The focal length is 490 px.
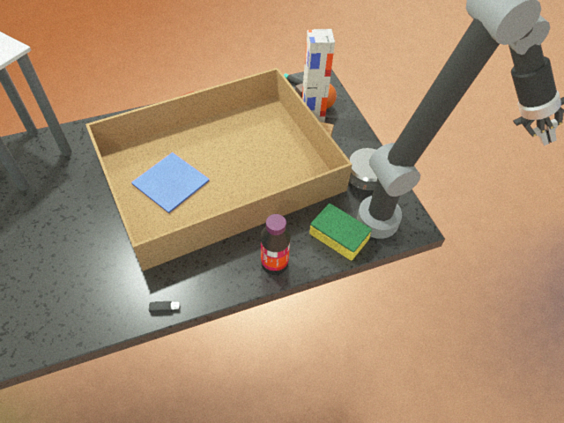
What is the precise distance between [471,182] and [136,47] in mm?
1659

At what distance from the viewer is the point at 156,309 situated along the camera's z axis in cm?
77.1

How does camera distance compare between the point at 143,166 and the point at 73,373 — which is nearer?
the point at 143,166

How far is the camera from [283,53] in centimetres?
237.2

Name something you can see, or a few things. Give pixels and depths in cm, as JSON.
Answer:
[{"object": "sponge", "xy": [340, 231], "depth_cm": 84.3}, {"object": "box", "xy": [318, 70], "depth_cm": 91.0}, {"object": "plug", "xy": [163, 307], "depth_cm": 77.4}, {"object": "bottle", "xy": [275, 245], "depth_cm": 75.4}]

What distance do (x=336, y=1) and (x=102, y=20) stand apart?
122.4 centimetres

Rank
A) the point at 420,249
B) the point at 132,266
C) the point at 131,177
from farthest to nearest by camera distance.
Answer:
the point at 131,177, the point at 420,249, the point at 132,266

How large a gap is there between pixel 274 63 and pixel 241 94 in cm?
137.1

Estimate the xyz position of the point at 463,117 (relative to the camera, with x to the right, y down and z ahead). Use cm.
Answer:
(78.9, -40.9, 214.1)

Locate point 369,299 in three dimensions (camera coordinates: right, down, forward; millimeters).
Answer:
(288, 288, 1613)

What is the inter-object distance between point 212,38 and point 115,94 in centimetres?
58.1

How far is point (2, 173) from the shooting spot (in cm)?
93.8

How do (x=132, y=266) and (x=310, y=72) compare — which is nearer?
(x=132, y=266)

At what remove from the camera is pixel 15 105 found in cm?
93.2

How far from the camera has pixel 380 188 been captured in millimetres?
796

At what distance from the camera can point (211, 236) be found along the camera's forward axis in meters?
0.84

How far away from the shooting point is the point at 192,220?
88.2cm

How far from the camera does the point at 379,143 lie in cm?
101.4
